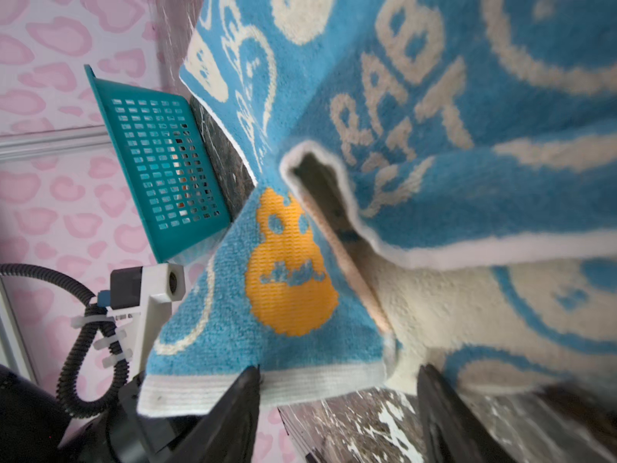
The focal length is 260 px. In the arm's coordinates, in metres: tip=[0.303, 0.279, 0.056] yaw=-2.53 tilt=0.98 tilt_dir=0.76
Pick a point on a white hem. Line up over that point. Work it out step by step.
White hem: pixel (321, 381)
Going straight down, the gripper lands at: (362, 358)
Gap right in the image ≈ -0.005 m
Gap up in the image ≈ -0.006 m
Image right, in the arm's axes = (cos(yaw), sin(yaw)) = (cos(-2.53), sin(-2.53)) = (-0.819, -0.574)
Image up, in the arm's axes = (-sin(yaw), cos(yaw)) = (0.574, -0.819)
Move = gap right * image right + gap up * image up = -0.005 * (-0.819, -0.574) + (-0.006) * (0.574, -0.819) = (0.001, 0.008) m
Target = tip + move = (0.303, 0.279) + (0.001, 0.008) = (0.304, 0.287) m
Distance to move = sqrt(0.001^2 + 0.008^2) = 0.008 m
Lined up to begin with (within 0.02 m)? 0.008 < 0.02, so yes
